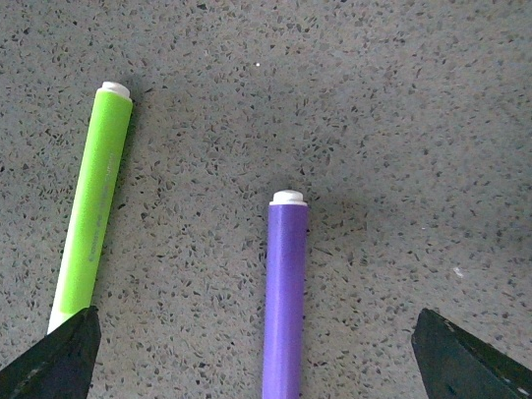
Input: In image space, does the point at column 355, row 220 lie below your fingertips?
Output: No.
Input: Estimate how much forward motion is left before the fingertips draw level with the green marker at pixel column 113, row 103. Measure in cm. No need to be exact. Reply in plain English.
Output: For the fingertips to be even with the green marker at pixel column 113, row 103, the arm must advance 9 cm.
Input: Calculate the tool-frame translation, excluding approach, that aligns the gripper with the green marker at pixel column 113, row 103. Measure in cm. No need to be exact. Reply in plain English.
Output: To line the gripper up with the green marker at pixel column 113, row 103 in its own frame, it should move 5 cm to the left and 4 cm up.
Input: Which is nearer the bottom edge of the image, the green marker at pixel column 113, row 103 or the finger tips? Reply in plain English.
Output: The finger tips are nearer the bottom of the image than the green marker at pixel column 113, row 103.
